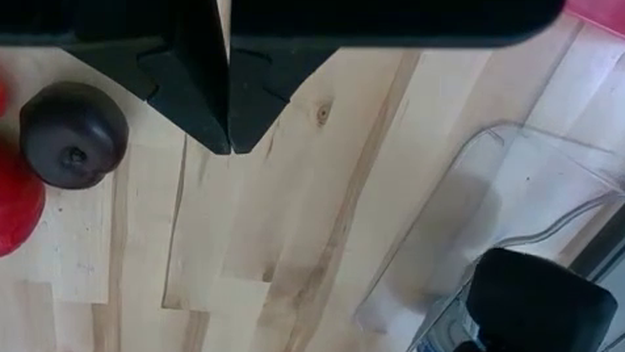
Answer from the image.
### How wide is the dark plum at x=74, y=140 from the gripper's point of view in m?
0.057 m

